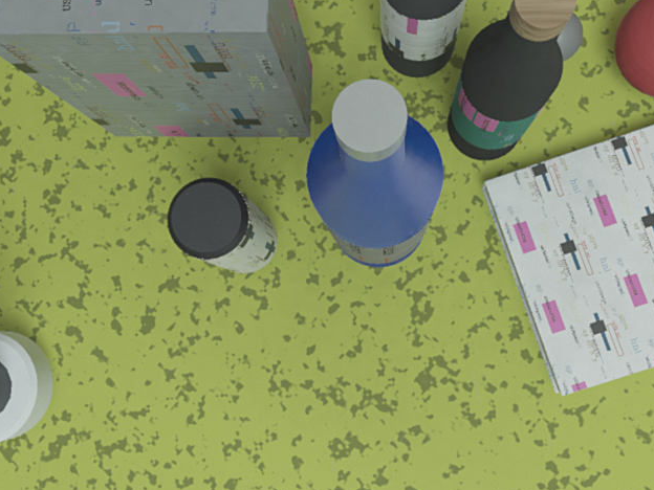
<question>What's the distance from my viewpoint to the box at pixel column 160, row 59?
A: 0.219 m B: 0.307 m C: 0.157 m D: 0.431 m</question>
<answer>D</answer>
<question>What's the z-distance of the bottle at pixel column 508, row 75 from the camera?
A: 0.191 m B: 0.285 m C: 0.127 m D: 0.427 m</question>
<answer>D</answer>
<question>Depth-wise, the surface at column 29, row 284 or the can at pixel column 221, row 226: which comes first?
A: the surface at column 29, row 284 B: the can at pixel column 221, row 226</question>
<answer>B</answer>
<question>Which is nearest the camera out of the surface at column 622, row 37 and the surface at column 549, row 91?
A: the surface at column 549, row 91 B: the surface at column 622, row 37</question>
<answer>A</answer>
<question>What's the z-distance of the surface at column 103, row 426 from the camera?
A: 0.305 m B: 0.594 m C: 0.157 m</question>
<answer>B</answer>
